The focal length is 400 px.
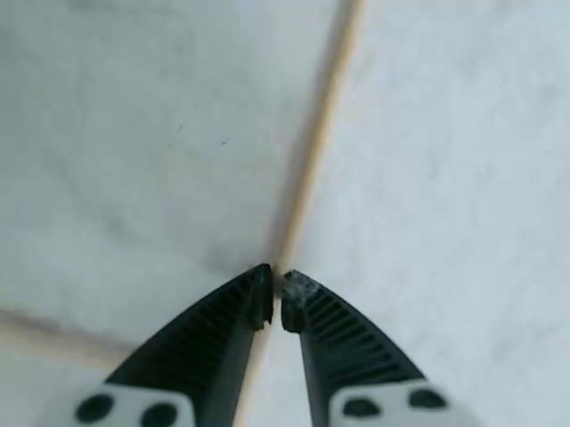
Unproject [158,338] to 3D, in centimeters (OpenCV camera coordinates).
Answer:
(-3.3, 3.0, 9.8)

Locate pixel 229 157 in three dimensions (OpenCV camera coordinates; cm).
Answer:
(-2.1, -1.9, 13.1)

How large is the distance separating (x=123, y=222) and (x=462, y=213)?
0.117 m

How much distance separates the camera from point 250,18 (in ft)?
0.393

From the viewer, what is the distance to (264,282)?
0.125 meters

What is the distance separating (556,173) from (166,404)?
142mm

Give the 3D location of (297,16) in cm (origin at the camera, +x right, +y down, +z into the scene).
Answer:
(0.1, -5.9, 12.1)

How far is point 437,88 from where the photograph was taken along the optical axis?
0.131 metres

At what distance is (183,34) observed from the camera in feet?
0.391

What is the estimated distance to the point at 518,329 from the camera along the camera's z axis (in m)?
0.161

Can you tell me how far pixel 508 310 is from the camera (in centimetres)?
15.8

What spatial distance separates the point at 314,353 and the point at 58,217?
0.095 meters

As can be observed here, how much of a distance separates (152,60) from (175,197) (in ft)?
0.138

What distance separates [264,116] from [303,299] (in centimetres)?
5.9

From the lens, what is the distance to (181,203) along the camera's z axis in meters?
0.133

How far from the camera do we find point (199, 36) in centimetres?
12.0

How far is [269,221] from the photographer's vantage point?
0.454 feet
